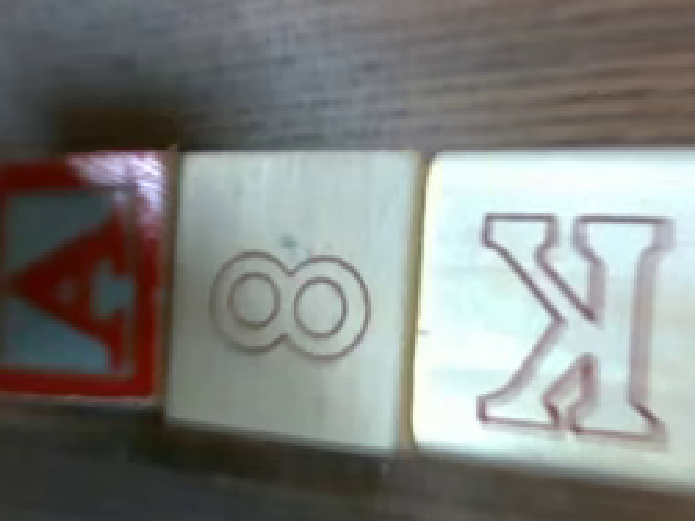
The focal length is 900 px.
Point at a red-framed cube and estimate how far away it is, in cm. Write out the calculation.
Position in the image: (73, 206)
Endpoints: (67, 397), (82, 156)
Span in pixels = sqrt((82 - 67)^2 + (397 - 156)^2) = 241 px
Real span ≈ 2.9 cm
Depth = focal length * real span / span in pixels = 900 * 2.9 / 241 = 10.8 cm
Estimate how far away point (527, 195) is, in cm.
8.3
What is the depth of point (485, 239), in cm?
8.4
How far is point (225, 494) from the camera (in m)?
0.134
